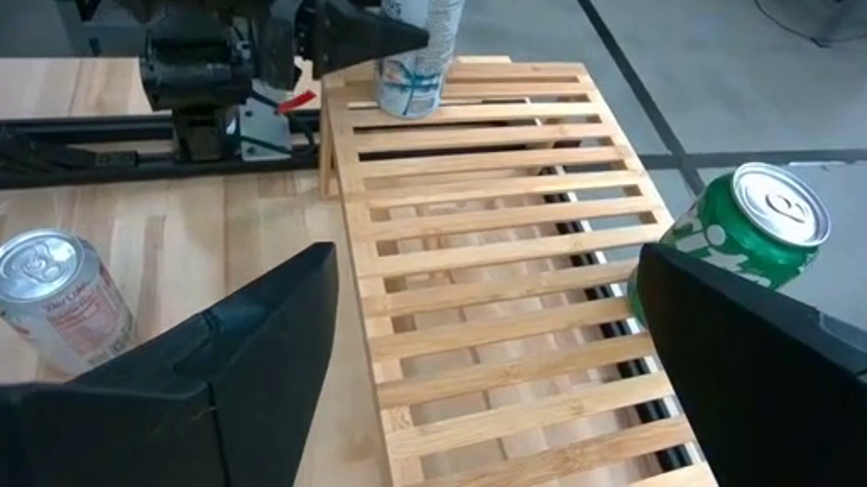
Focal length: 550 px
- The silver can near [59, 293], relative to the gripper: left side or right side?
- left
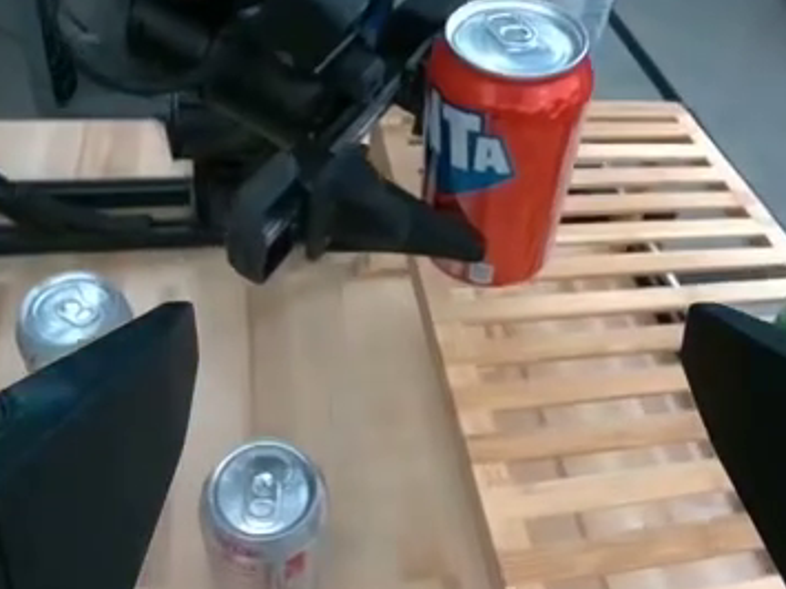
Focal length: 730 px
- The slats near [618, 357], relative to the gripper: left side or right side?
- right
